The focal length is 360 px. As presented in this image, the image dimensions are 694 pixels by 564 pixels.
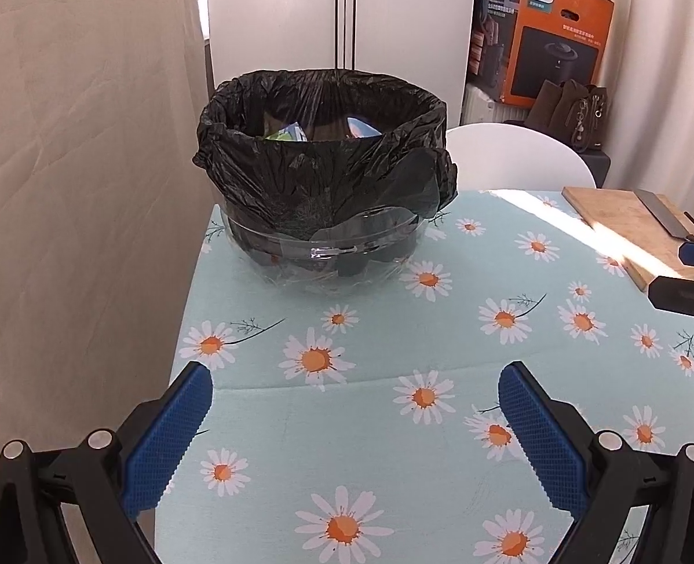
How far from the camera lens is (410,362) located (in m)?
0.321

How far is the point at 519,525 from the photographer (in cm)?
20.6

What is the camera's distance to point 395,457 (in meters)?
0.257

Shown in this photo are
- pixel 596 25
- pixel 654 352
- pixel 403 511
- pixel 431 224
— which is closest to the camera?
pixel 403 511

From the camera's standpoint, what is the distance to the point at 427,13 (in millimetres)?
1019

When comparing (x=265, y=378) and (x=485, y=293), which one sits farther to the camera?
(x=485, y=293)

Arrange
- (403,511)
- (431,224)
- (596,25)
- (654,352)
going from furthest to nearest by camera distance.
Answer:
1. (596,25)
2. (431,224)
3. (654,352)
4. (403,511)

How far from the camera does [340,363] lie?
32.1 centimetres

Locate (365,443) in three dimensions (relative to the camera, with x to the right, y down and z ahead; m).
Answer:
(0.014, 0.130, 0.266)

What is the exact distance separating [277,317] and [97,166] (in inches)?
16.50

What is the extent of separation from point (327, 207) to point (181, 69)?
84.0 cm

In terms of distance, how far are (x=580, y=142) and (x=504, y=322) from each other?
38.02 inches

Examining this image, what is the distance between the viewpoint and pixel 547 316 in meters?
0.356

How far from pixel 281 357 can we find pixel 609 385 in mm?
337

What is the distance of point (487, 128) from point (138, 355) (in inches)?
31.20

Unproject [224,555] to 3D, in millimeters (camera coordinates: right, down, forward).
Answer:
(-90, 202, 194)

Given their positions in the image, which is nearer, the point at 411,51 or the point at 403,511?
the point at 403,511

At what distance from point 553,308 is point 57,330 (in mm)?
624

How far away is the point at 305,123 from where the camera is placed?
0.429 meters

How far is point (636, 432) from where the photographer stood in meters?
0.244

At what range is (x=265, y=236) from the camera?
309mm

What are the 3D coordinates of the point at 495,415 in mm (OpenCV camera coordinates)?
(129, 119, 279)
